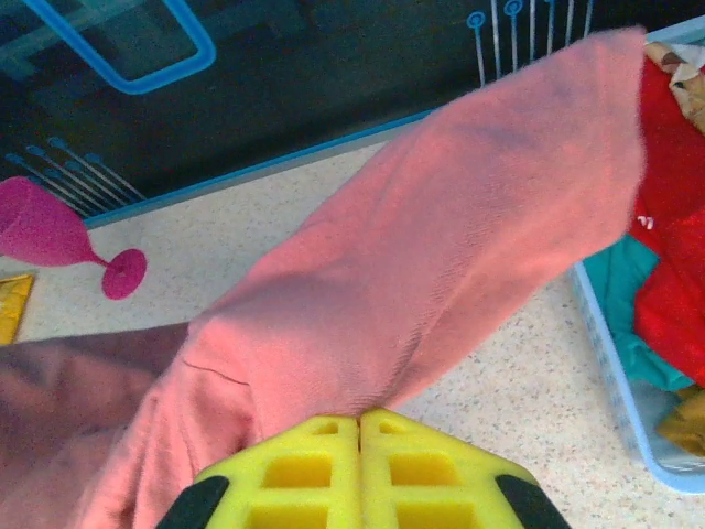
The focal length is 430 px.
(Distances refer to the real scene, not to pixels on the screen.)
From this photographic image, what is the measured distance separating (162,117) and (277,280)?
472mm

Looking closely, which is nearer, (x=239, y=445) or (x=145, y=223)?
(x=239, y=445)

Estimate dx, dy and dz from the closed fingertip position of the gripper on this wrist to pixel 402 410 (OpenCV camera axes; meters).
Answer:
(0.042, 0.092, 0.292)

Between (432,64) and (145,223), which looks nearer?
(432,64)

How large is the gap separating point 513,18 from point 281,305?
1.469 feet

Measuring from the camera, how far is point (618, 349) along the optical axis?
1.027ft

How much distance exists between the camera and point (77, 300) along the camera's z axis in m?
0.588

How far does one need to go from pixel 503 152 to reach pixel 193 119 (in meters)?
0.503

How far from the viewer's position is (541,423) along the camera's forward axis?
1.127ft

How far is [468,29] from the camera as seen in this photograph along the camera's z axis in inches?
17.38

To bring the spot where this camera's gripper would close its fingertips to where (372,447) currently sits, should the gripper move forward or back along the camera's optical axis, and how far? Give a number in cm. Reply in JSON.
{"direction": "back", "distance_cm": 2.1}

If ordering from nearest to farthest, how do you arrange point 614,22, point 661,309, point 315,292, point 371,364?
point 371,364 < point 315,292 < point 661,309 < point 614,22

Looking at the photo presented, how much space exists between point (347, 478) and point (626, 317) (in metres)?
0.324

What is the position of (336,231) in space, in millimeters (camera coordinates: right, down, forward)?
(-5, -11, 129)

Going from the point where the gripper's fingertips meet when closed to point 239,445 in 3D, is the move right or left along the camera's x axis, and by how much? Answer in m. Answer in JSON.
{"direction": "left", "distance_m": 0.039}

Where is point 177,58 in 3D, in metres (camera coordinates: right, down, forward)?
(-0.186, -0.222, 0.451)

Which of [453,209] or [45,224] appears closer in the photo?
[453,209]

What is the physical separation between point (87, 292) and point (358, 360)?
2.003ft

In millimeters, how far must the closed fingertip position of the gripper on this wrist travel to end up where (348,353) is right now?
18

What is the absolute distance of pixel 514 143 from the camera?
104 mm

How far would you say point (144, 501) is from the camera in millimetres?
150

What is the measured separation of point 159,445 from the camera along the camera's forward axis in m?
0.152

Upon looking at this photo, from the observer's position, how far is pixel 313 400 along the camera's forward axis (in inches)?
4.06

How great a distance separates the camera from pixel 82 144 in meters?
0.544

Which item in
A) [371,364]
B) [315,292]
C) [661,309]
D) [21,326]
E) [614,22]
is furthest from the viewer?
[21,326]

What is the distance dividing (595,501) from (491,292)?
0.966 feet

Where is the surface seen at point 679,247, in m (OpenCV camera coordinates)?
(0.219, -0.015, 0.287)
